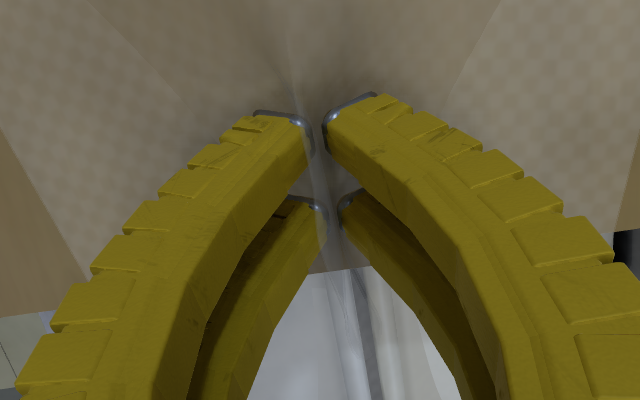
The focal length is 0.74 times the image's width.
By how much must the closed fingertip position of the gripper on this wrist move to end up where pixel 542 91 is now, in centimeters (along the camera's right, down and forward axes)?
(7.3, -2.8, 1.5)

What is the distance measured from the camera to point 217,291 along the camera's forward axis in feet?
0.326

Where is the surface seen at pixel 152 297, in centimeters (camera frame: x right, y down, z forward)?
(-3.0, 1.7, 8.6)

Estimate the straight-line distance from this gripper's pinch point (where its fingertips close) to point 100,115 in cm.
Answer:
8.4

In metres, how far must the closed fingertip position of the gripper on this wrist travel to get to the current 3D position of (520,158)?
0.073

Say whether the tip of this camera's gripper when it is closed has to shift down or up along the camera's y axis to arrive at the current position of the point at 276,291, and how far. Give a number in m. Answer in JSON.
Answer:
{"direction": "down", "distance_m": 0.033}

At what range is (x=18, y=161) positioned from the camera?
175mm

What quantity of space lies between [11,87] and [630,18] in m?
0.207

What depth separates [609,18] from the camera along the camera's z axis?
154 mm

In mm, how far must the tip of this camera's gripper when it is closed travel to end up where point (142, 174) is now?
73

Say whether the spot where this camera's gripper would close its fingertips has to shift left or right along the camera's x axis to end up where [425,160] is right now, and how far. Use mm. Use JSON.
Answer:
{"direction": "right", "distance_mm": 21}

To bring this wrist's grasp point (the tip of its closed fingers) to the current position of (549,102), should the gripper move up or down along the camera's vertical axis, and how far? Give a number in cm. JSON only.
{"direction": "up", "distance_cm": 2.5}

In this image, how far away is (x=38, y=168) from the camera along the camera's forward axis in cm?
17.5

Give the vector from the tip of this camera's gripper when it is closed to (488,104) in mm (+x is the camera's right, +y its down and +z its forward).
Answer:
(55, -24, 17)

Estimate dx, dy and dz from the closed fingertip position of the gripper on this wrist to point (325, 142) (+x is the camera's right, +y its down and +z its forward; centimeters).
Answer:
(0.0, -0.8, -1.3)

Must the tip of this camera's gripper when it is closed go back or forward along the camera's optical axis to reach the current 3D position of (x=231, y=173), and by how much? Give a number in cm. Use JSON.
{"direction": "back", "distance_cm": 3.4}

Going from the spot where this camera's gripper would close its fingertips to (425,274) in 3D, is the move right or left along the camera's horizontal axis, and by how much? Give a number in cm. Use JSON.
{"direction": "right", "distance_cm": 2.4}

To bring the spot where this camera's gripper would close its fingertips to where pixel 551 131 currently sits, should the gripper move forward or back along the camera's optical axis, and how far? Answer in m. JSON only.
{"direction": "forward", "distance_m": 0.019}

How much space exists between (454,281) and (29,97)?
156 mm

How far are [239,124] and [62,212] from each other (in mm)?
94
